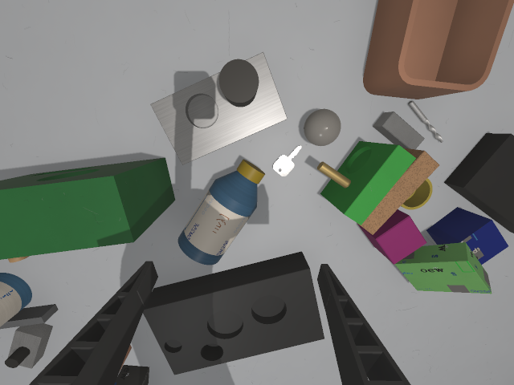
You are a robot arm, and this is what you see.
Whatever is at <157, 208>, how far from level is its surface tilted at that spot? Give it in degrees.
approx. 90 deg

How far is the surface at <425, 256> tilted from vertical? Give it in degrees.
approx. 0 deg

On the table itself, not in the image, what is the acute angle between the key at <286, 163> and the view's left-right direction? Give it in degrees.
approx. 49 deg

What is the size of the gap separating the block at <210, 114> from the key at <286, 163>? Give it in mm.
approx. 35 mm

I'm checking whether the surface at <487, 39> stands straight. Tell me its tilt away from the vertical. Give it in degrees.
approx. 0 deg

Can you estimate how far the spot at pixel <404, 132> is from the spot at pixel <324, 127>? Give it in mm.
approx. 102 mm

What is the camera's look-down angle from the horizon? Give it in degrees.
approx. 74 deg

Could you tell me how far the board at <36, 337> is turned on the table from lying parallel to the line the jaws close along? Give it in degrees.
approx. 64 deg

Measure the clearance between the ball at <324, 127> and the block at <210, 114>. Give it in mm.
approx. 21 mm

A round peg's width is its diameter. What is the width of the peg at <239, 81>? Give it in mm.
approx. 34 mm

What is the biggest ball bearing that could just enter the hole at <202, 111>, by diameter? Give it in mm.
approx. 34 mm

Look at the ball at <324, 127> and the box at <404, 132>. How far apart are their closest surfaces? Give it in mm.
approx. 49 mm

